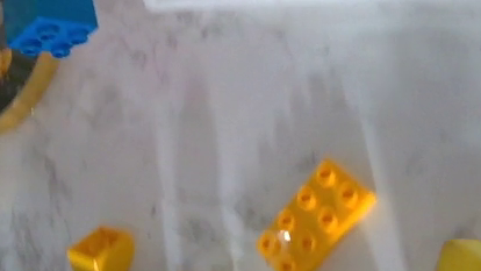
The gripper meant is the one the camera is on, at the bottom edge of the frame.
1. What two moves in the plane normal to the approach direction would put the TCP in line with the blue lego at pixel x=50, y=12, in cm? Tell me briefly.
7.3 cm left and 1.6 cm up, roughly.
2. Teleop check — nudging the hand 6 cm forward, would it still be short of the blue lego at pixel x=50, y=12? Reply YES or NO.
YES
